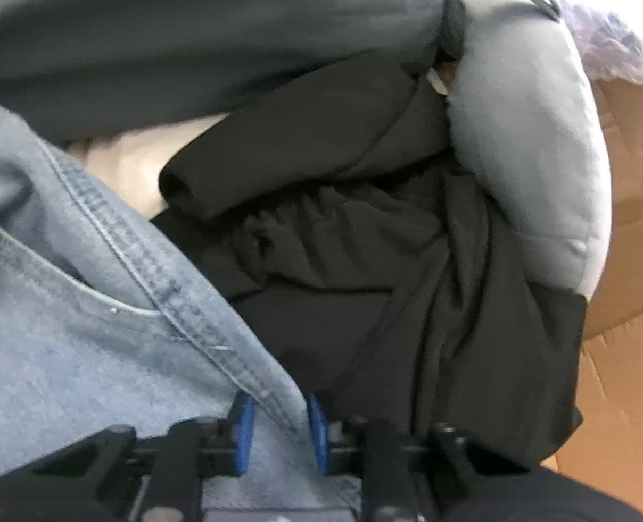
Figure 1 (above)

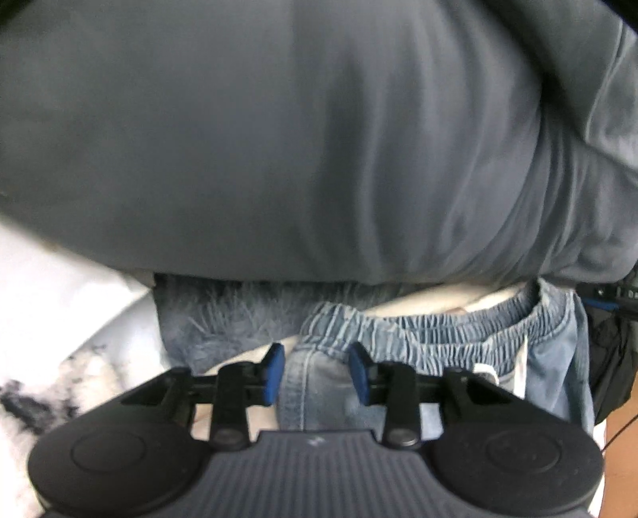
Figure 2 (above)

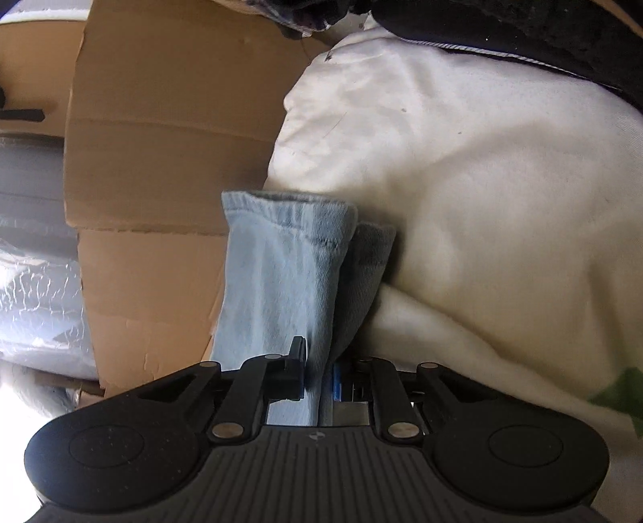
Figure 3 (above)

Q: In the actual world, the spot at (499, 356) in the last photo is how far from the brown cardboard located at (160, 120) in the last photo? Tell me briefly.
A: 258 millimeters or so.
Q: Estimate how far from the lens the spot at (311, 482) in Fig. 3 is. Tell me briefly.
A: Close to 43 millimeters.
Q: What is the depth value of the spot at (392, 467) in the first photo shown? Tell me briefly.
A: Depth: 74 millimeters.
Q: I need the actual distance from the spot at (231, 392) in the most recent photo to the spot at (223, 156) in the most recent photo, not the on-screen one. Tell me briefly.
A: Around 220 millimeters, point to point.
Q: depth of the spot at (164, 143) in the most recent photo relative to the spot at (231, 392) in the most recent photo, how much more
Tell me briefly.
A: Something like 134 millimeters.
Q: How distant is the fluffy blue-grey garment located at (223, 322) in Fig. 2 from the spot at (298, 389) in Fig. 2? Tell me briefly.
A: Around 62 millimeters.
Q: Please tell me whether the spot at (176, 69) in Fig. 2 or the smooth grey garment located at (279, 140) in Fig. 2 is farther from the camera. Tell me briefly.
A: The smooth grey garment located at (279, 140) in Fig. 2 is further away.
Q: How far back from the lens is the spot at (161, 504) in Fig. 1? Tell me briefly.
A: 55 millimeters.
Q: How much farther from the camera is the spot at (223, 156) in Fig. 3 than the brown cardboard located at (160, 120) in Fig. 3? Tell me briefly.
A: Close to 47 millimeters.
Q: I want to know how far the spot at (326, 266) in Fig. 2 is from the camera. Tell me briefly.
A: Looks like 156 millimeters.
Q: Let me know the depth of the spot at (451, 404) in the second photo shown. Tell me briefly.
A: About 76 millimeters from the camera.
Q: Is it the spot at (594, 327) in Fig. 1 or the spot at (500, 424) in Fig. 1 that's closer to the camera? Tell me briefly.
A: The spot at (500, 424) in Fig. 1 is the nearer one.
